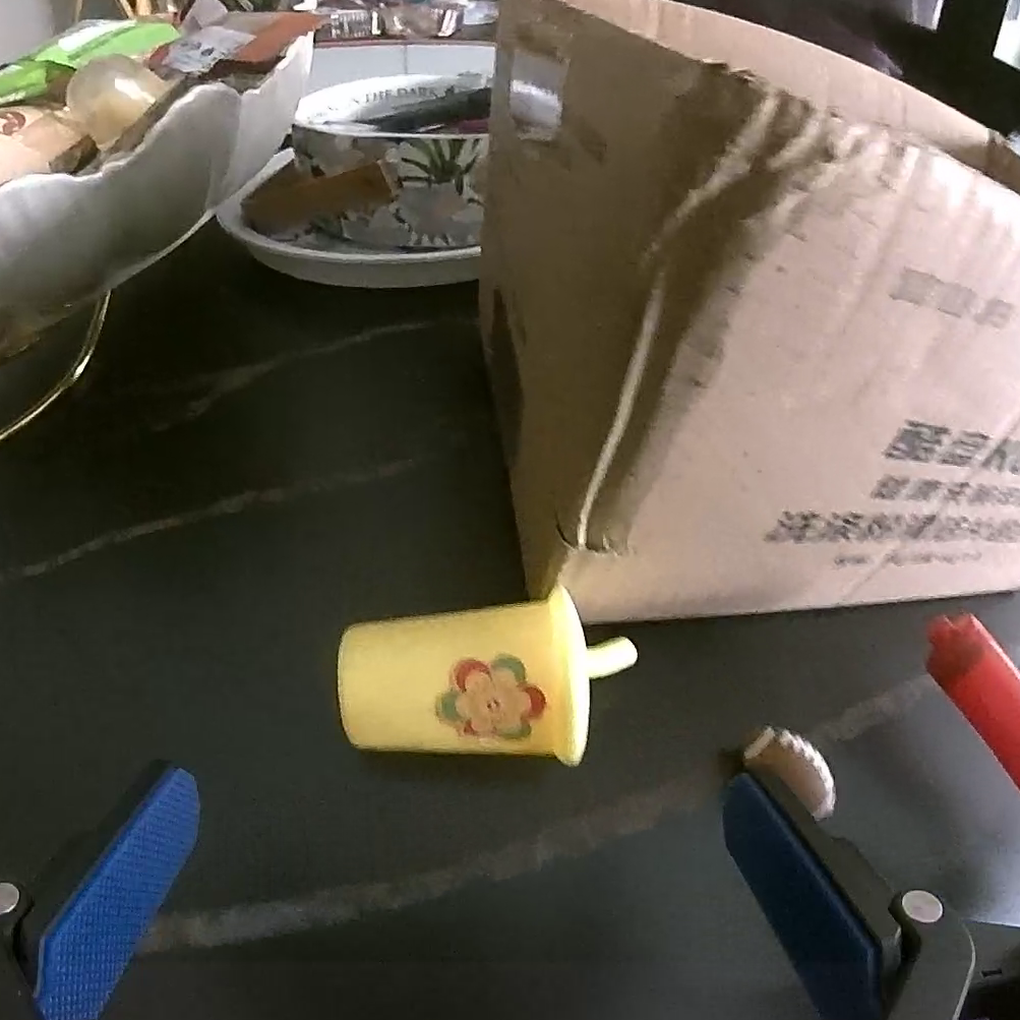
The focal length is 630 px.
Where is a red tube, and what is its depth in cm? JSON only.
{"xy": [967, 662], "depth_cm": 13.9}
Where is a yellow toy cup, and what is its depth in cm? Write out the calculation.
Pixel: (470, 680)
Endpoints: (339, 658), (591, 678)
Size in pixels = √((591 − 339)² + (678 − 658)²) = 253 px
Real size ≈ 5.8 cm
Distance = focal length × real size / size in pixels = 630 × 5.8 / 253 = 14.4 cm
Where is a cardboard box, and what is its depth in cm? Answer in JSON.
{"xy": [803, 346], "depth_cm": 8.9}
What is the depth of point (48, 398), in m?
0.228
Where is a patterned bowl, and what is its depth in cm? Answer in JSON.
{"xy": [436, 213], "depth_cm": 25.5}
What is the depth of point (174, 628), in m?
0.179
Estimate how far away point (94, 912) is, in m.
0.069
